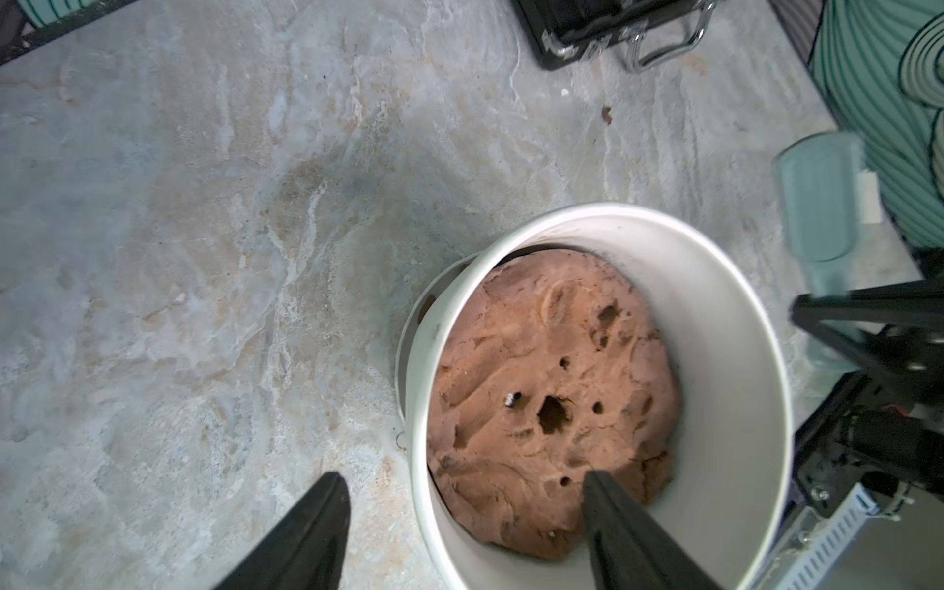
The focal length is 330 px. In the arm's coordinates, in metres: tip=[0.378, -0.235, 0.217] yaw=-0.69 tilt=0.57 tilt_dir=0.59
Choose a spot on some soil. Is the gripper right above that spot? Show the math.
Soil: at (551, 389)
Going straight down, the gripper lands at: (436, 404)
Offset right in the image ≈ 0.072 m
Offset up in the image ≈ 0.006 m
Image right, in the arm's axes = (cos(yaw), sin(yaw)) = (cos(-0.69), sin(-0.69)) = (0.771, -0.637)
Image up, in the arm's axes = (-sin(yaw), cos(yaw)) = (0.637, 0.771)
Move = offset right · image right + offset up · image up = 0.072 · (0.771, -0.637) + 0.006 · (0.637, 0.771) = (0.059, -0.041) m
Goal = tip + move = (0.378, -0.235) + (0.059, -0.041) = (0.437, -0.276) m
Distance to move = √(0.059² + (-0.041)²) = 0.072 m
Lined up (within 0.02 m)? 0.072 ≥ 0.02, so no
